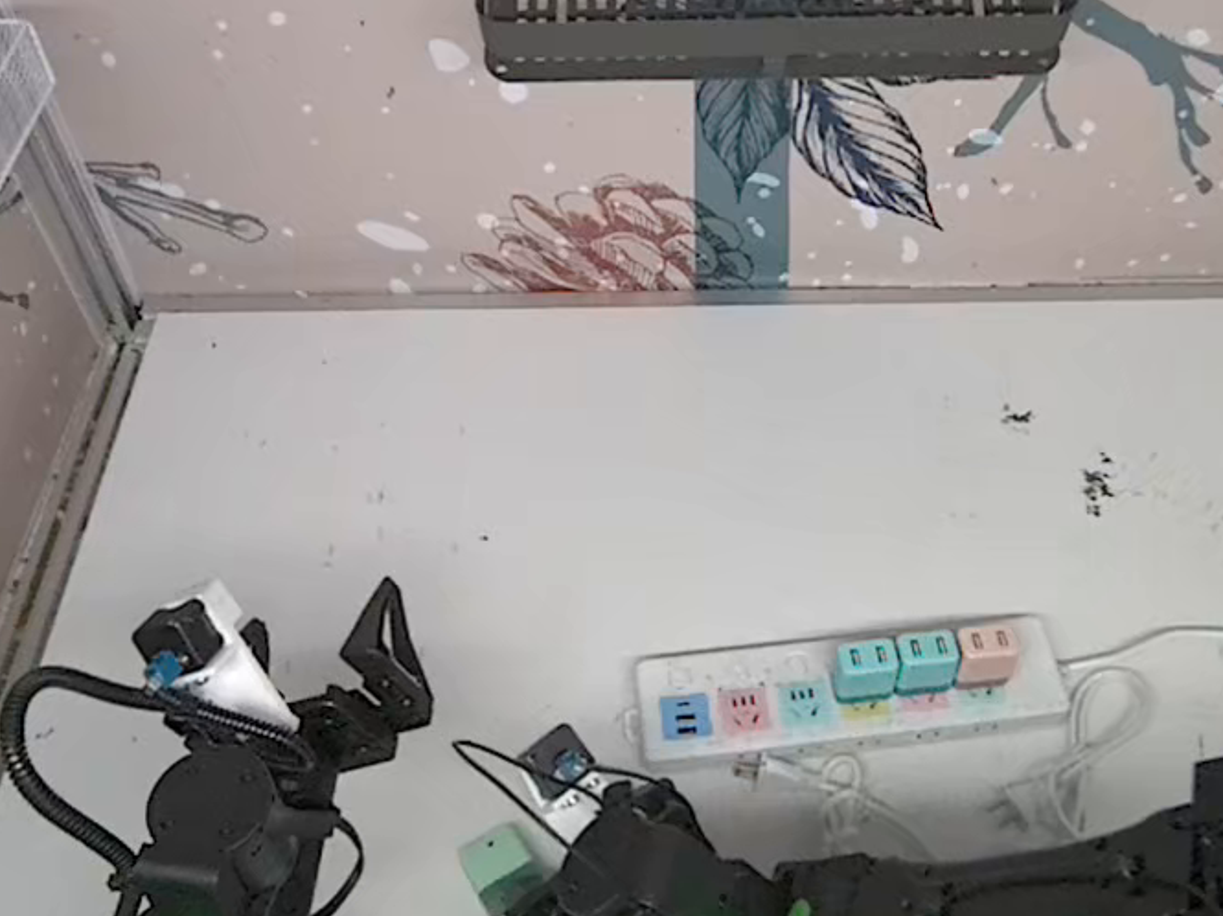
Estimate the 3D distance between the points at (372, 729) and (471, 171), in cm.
59.4
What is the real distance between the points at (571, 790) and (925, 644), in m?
0.300
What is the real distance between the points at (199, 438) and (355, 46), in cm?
35.8
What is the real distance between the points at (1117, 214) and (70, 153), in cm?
92.3
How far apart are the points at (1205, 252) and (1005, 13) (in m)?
0.428
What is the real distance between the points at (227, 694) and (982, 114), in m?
0.772
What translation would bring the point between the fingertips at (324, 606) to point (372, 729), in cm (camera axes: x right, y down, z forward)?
4.7, 5.7, -7.7
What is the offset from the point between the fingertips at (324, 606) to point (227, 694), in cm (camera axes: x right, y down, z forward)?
-2.3, 3.1, -10.7
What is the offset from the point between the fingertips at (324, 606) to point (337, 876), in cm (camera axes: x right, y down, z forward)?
2.6, 14.1, -6.8
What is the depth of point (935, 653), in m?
0.914
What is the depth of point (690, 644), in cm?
99.1
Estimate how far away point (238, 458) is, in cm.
114.4
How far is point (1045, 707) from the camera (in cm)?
93.9
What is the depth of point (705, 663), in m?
0.962
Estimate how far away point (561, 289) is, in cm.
126.5
